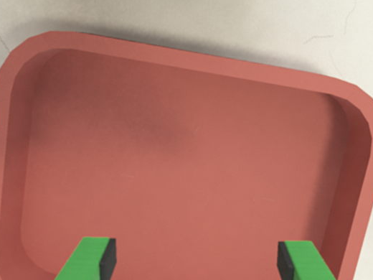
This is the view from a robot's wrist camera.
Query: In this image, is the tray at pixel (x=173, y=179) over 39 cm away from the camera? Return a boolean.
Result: false
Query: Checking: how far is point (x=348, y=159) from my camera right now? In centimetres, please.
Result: ~23.2 cm
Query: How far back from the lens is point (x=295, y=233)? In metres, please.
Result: ~0.248 m
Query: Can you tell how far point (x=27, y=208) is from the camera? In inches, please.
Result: ~9.8 in
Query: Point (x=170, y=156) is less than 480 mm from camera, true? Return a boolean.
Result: true
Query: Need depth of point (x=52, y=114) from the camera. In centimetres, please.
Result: ~23.6 cm
